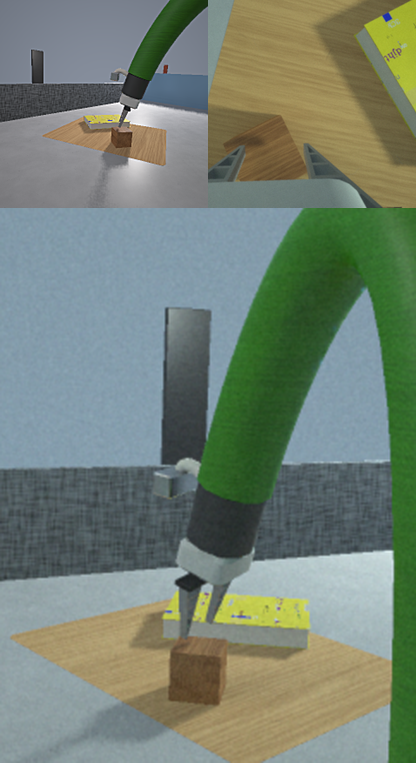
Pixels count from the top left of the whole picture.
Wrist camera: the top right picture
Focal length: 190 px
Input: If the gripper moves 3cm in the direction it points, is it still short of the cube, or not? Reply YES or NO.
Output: NO.
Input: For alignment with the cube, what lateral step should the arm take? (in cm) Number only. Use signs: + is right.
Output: -0.6
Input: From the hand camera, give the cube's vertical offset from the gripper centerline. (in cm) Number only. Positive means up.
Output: -0.9
